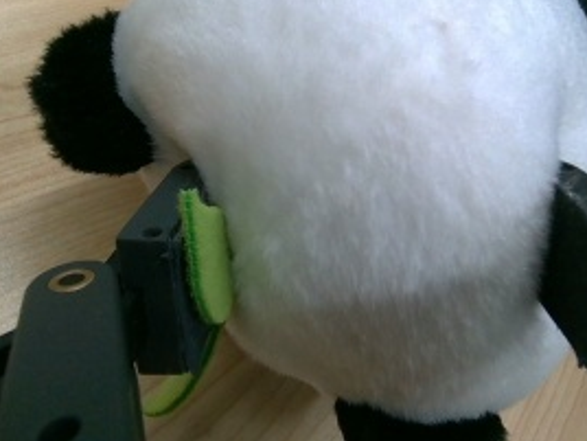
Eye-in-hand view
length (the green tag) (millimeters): 23
